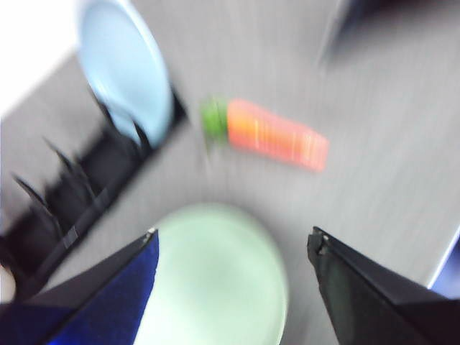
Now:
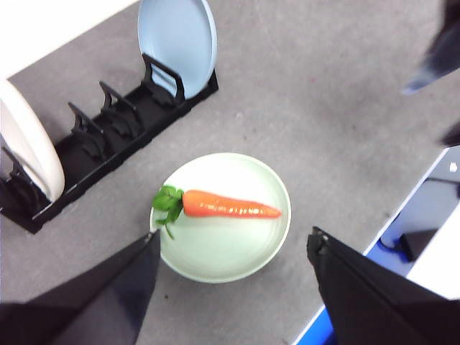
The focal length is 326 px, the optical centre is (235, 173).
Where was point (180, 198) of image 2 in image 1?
hidden
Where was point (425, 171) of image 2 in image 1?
out of view
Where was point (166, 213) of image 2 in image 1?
hidden
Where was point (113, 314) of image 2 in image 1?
on the gripper
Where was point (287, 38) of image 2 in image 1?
[265, 33]
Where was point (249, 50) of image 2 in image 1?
[221, 60]
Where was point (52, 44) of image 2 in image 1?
[14, 100]
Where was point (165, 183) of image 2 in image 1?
hidden
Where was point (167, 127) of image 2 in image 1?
[134, 179]
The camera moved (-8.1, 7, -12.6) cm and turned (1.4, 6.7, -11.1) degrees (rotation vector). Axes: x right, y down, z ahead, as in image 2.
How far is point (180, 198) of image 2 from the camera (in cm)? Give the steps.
In image 1: hidden, so can't triangulate
Depth ≈ 47.9 cm
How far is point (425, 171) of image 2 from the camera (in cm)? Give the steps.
In image 1: out of view, so can't triangulate
Depth ≈ 49.2 cm
